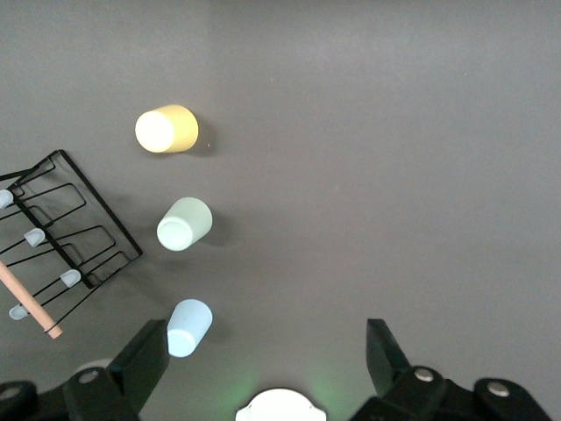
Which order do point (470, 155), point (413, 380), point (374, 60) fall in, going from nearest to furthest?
point (413, 380), point (374, 60), point (470, 155)

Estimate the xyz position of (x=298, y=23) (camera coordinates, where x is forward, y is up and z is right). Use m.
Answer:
(0.501, 0.280, 0.023)

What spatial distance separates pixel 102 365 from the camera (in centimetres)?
70.7

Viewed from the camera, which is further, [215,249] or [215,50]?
[215,249]

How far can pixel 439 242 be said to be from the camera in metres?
0.595

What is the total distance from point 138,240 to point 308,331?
0.367 meters

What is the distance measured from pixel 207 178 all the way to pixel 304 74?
23.2cm

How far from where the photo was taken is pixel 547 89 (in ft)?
1.686

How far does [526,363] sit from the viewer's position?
662 millimetres

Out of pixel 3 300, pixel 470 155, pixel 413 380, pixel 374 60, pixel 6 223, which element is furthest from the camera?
pixel 3 300

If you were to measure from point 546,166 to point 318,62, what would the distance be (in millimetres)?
407

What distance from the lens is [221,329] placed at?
668 millimetres

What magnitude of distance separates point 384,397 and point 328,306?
1.860 feet

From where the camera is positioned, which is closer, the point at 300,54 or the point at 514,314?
the point at 300,54

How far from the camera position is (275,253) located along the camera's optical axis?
61.4cm

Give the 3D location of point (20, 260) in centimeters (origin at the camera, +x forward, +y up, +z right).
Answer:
(64.0, -9.2, -50.0)

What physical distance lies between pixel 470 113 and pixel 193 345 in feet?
1.939

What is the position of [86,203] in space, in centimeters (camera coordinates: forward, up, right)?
(60.1, 1.6, -35.1)

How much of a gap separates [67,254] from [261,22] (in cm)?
53.6

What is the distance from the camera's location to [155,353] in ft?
0.455

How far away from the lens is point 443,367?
2.206 feet

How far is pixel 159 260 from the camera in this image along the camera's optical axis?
629 mm

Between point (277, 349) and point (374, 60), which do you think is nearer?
point (374, 60)
